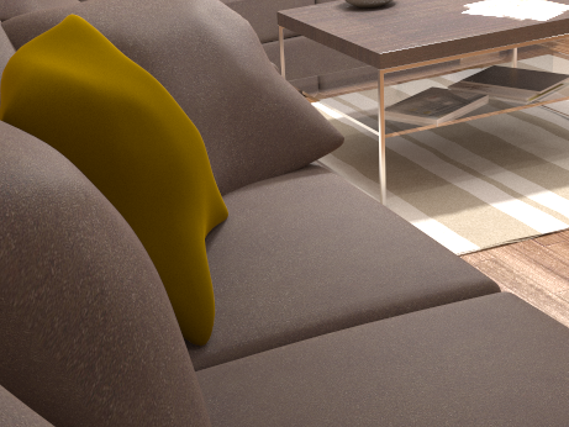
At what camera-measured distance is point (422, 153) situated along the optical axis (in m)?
4.43

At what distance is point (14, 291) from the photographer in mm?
1213

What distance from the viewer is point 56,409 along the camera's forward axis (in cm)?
129

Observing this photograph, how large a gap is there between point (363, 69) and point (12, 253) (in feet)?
11.6

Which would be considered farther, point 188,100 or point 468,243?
point 468,243

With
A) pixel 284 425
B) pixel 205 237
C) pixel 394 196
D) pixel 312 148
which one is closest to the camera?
pixel 284 425

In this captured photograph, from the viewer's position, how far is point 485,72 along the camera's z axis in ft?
14.4

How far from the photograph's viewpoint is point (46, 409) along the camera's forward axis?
50.5 inches

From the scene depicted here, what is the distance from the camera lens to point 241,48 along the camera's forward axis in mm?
2741

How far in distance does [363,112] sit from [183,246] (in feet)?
7.27

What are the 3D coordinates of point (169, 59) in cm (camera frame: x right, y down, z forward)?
(-27, -36, 257)

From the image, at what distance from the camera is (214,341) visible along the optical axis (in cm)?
197

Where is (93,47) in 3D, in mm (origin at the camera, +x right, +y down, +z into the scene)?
(-381, -331, 2171)

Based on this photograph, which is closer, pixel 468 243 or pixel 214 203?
pixel 214 203

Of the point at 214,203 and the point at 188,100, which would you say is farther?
the point at 188,100

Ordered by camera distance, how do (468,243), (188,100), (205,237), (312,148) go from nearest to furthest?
(205,237), (188,100), (312,148), (468,243)

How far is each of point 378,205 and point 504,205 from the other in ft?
4.82

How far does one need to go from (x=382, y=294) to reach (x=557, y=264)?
150 cm

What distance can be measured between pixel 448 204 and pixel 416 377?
2200mm

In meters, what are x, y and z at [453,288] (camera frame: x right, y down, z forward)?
(0.32, 0.14, 2.12)

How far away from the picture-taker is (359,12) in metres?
4.31

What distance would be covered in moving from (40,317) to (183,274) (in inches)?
27.8

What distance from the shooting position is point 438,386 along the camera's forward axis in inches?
68.5
